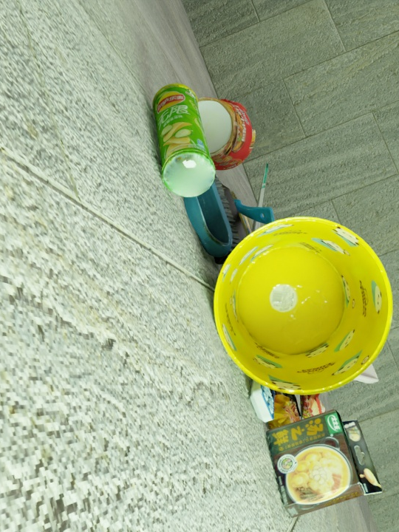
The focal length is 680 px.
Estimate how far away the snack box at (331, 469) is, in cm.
90.7
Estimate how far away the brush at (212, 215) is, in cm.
101.3
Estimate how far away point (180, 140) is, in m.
0.928
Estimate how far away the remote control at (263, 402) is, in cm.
97.5
